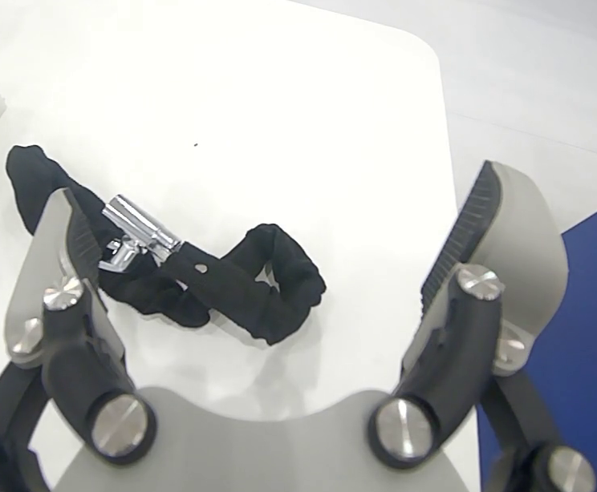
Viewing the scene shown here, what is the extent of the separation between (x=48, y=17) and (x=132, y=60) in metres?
0.114

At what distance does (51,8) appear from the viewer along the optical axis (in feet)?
1.108

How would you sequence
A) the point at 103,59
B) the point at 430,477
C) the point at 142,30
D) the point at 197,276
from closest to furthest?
the point at 430,477, the point at 197,276, the point at 103,59, the point at 142,30

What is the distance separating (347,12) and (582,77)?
1.083 metres

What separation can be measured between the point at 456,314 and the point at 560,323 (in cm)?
47.2

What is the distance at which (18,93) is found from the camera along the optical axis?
0.288m

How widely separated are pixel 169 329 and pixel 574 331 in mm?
425

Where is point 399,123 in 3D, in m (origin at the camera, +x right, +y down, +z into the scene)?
(0.103, -0.120, 0.373)

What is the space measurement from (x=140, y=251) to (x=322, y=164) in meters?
0.173

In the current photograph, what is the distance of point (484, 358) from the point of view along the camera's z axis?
0.265 feet

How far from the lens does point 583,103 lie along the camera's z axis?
158.7 centimetres

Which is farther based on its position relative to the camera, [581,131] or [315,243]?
[581,131]

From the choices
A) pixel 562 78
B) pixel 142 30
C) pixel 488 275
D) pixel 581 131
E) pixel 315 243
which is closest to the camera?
pixel 488 275

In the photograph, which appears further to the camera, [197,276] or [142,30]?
[142,30]

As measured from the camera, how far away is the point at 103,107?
30.3 centimetres

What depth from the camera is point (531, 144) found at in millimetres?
1388

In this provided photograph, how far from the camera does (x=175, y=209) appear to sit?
0.927ft

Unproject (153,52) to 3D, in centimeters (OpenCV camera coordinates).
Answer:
(-14.1, -19.2, 34.3)

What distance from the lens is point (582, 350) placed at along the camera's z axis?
434 millimetres

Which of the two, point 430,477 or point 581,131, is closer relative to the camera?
point 430,477

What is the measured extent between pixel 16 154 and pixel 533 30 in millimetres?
2306

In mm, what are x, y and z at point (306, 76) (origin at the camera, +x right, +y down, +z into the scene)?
(14, -174, 376)

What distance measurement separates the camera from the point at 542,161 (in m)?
1.361
